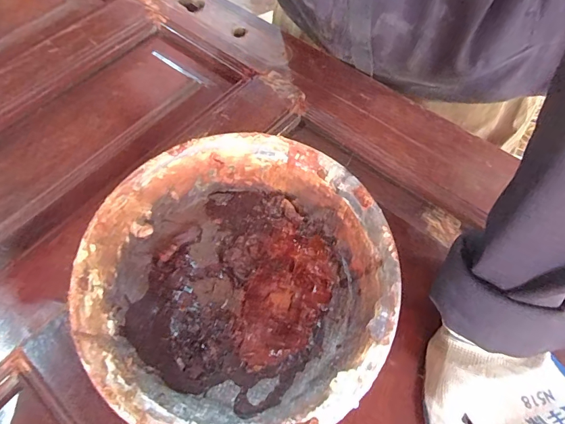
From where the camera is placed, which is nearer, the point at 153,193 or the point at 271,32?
the point at 153,193

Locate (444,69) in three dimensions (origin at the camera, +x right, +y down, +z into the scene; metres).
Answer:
(0.165, -0.146, 0.383)

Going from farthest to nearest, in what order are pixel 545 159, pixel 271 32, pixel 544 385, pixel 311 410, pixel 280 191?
pixel 271 32 → pixel 280 191 → pixel 544 385 → pixel 311 410 → pixel 545 159

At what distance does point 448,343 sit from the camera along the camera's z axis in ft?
0.895

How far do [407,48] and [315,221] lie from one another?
21.0 centimetres

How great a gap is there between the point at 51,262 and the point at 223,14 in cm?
36.8

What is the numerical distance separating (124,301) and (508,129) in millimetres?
455

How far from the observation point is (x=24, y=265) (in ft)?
1.090

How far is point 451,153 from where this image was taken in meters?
0.379

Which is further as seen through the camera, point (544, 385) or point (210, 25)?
point (210, 25)

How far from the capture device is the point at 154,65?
18.29 inches

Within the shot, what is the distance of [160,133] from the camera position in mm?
406

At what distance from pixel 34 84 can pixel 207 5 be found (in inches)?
9.36

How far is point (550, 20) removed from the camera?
365 mm

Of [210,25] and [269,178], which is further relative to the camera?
[210,25]

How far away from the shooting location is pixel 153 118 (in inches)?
16.50

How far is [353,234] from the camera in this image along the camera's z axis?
29.3cm

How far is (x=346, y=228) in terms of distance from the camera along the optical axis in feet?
0.988

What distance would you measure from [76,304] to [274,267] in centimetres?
14.4

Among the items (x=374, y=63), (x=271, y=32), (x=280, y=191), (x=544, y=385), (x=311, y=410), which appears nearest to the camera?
(x=311, y=410)

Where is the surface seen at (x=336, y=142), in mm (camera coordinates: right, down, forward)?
(57, -75, 402)

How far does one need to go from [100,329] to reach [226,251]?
0.345 ft

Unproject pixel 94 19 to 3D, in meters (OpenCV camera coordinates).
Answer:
(-0.246, -0.251, 0.487)
